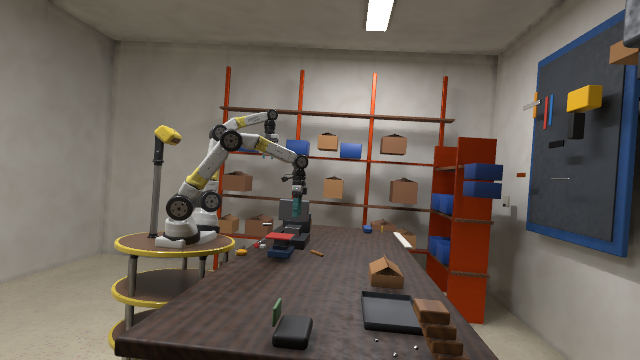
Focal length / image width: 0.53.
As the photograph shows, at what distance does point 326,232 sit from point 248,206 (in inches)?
87.79

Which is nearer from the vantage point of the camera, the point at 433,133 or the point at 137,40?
the point at 433,133

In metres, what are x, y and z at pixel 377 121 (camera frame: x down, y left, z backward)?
(-0.765, -0.752, -4.562)

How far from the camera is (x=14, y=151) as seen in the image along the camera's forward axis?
11.527ft

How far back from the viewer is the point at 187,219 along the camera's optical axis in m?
1.64

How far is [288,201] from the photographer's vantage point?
6.880 ft

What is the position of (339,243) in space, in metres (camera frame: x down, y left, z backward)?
(0.418, -0.128, -2.297)

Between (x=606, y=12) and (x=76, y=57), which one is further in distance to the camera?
(x=76, y=57)

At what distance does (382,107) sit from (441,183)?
1.24m

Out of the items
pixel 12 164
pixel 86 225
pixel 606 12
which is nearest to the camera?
pixel 606 12

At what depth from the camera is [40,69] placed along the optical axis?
3739mm

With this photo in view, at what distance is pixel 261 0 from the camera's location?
11.315ft

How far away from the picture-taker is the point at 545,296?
10.003 feet

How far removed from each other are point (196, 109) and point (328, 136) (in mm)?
2024

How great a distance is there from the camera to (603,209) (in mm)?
2250

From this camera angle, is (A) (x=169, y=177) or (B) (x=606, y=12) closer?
(B) (x=606, y=12)

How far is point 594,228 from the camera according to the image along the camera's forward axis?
7.607 ft

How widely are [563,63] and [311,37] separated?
2.66m

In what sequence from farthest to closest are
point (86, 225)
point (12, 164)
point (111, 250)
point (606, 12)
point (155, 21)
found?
point (111, 250) → point (86, 225) → point (155, 21) → point (12, 164) → point (606, 12)

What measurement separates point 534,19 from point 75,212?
18.452 feet

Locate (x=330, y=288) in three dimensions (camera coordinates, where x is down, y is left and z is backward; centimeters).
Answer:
(42.0, -4.1, -134.9)

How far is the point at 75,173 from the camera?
4.32m

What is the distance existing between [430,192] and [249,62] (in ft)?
9.70
